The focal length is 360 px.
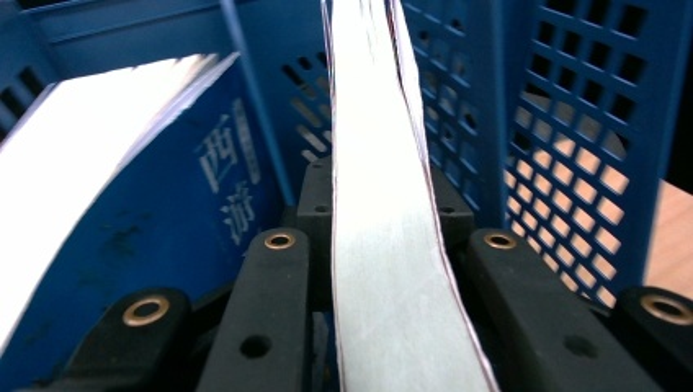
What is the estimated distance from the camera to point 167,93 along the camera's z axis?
12.5cm

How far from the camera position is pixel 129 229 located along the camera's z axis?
9.6cm

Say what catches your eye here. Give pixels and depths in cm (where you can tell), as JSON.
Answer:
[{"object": "upright book", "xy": [384, 270]}, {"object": "blue cover", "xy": [165, 203], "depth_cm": 11.2}]

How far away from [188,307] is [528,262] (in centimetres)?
6.4

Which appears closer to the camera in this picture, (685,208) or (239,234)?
(239,234)

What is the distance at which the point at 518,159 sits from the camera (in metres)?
0.25

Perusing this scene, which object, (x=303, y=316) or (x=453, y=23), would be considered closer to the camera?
(x=303, y=316)

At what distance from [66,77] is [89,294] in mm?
130

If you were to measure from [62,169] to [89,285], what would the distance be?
37 mm

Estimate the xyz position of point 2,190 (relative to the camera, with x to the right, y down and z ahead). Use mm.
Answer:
(-90, -2, 92)

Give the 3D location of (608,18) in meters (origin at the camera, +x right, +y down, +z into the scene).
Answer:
(0.120, -0.082, 0.162)

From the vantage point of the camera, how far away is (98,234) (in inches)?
3.35

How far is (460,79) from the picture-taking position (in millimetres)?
148

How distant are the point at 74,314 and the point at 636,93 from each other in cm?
22.0

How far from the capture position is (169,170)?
112 mm

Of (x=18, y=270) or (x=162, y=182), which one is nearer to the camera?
(x=18, y=270)

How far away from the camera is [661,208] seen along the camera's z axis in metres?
0.36

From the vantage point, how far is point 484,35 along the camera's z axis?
12.3 cm
